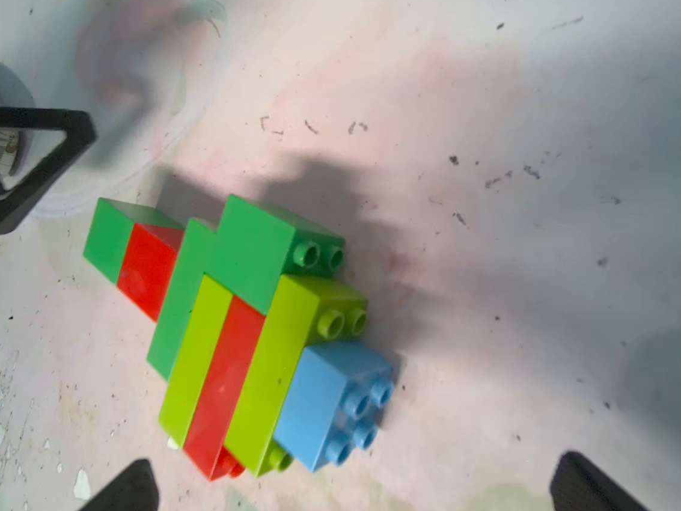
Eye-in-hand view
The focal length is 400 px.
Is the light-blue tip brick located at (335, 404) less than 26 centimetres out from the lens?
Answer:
yes
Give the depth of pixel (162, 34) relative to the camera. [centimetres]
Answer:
26.1 centimetres
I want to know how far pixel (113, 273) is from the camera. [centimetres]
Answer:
20.6 centimetres
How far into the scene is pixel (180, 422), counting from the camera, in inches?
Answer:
6.4 inches
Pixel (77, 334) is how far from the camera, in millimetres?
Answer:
288 millimetres
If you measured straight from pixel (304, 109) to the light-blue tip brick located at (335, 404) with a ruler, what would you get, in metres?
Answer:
0.124 metres
